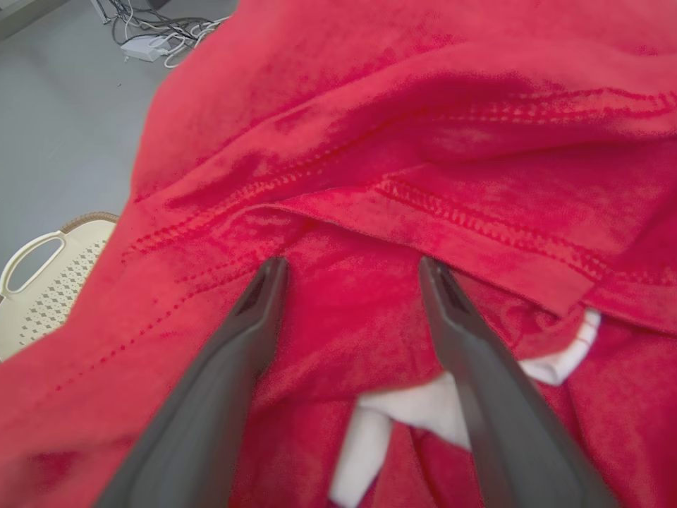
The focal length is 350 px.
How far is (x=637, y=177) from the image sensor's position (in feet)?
0.27

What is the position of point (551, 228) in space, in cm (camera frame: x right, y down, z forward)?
(5.8, -0.7, 8.9)

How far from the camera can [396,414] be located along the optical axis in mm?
91

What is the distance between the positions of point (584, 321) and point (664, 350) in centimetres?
2.0

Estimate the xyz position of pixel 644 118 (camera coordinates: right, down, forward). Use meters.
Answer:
(0.070, -0.031, 0.071)

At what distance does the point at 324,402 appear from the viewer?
0.309ft

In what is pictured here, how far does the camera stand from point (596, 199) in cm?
8.6

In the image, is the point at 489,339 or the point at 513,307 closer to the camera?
the point at 489,339

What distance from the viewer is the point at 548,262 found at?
0.09 meters

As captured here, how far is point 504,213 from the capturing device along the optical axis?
9.2 centimetres

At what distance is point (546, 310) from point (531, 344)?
0.01 metres

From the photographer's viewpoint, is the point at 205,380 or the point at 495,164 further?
the point at 495,164

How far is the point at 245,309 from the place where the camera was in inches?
3.37

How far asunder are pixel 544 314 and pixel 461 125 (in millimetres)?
55

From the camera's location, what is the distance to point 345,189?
0.10 meters

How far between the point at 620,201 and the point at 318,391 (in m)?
0.09

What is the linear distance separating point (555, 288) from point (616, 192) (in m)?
0.03

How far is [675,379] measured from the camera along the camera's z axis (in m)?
0.08

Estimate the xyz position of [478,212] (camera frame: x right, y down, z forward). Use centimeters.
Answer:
(3.9, -1.2, 9.4)

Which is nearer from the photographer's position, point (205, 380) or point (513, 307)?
point (205, 380)

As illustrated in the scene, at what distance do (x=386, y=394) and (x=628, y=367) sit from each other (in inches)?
2.45
